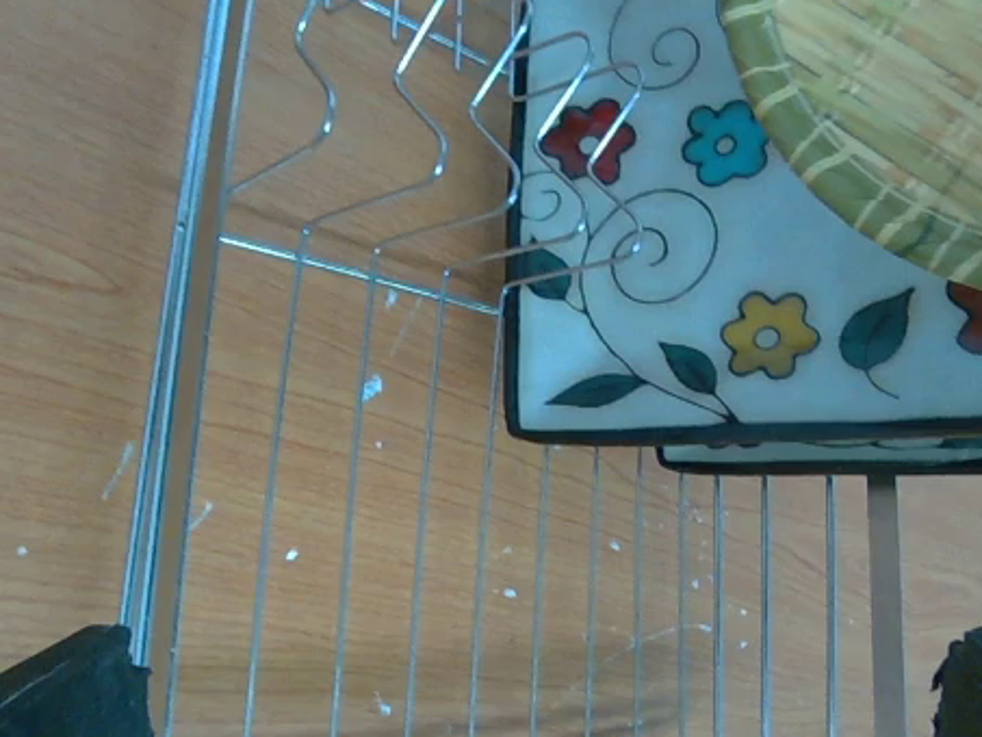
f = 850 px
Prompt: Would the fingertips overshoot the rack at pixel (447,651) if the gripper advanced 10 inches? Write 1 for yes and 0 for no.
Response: 1

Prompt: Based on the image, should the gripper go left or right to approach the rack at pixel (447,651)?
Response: left

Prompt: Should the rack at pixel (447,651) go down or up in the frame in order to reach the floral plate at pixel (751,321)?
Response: up

